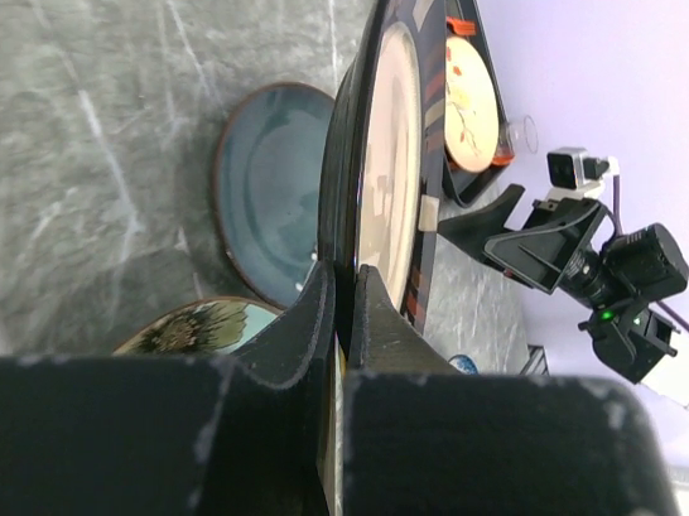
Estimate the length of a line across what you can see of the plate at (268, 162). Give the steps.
True span ≈ 18.2 cm
Edge pixels: (256, 291), (279, 83)
Span in the image = √((279 − 256)² + (291 − 83)²) = 209 px
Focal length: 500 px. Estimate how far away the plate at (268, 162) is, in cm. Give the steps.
Depth = focal length × true span ÷ span in the image = 500 × 18.2 ÷ 209 = 43.5 cm
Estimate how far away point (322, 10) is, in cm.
53.1
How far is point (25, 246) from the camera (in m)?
0.298
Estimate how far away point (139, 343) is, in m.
0.285
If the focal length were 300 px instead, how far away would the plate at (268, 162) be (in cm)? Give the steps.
Depth = focal length × true span ÷ span in the image = 300 × 18.2 ÷ 209 = 26.1 cm
